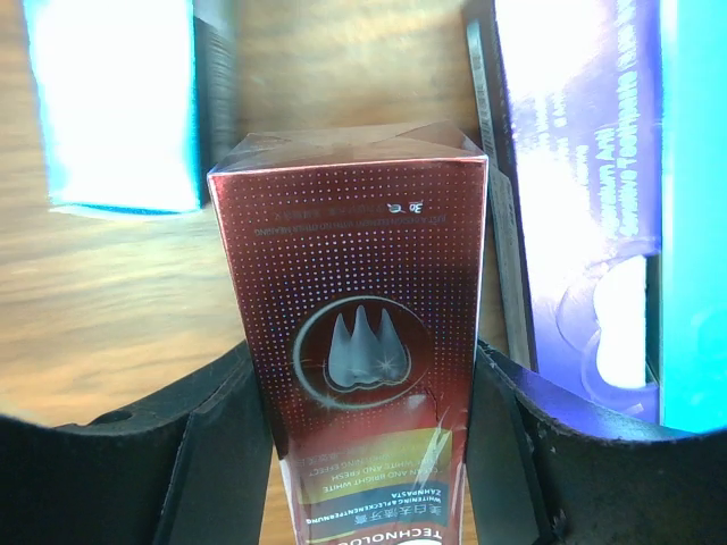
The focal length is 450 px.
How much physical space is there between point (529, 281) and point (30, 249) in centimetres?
19.3

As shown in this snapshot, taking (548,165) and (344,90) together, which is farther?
(344,90)

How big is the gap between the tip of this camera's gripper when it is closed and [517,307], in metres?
0.053

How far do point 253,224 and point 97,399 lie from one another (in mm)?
175

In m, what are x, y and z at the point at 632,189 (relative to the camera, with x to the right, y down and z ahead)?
(0.073, -0.025, 0.124)

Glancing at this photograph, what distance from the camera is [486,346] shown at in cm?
12.2

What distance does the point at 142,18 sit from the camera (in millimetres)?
107

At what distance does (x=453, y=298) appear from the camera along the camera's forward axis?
0.325 ft

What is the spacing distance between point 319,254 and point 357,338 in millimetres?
22

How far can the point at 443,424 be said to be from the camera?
11.6cm

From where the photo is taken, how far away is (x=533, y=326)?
141mm

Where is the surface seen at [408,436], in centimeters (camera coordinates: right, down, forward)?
(0.9, 4.1, 11.7)

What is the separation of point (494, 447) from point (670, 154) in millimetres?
96

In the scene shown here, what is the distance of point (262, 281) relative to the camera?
3.70 inches

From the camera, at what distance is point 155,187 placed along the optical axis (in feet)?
0.400

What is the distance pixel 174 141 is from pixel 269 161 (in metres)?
0.046

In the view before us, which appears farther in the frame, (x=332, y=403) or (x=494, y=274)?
(x=494, y=274)

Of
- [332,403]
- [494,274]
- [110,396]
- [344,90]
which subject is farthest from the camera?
[110,396]

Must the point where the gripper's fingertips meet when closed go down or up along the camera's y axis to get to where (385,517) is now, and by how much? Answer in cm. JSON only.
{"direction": "down", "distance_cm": 5.2}

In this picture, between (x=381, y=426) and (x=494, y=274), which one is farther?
(x=494, y=274)

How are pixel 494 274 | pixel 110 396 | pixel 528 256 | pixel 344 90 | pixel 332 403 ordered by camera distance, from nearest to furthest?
pixel 332 403 < pixel 528 256 < pixel 344 90 < pixel 494 274 < pixel 110 396

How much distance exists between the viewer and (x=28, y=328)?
19.4 cm

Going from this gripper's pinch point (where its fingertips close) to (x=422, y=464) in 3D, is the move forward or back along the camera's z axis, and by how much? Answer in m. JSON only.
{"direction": "back", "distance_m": 0.027}

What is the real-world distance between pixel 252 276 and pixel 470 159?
5.0 centimetres

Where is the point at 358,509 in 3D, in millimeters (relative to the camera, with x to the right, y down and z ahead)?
(-4, 66, 129)

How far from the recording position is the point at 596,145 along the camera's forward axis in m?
0.119

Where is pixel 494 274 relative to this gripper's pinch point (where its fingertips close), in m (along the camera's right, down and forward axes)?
(0.052, -0.020, 0.035)
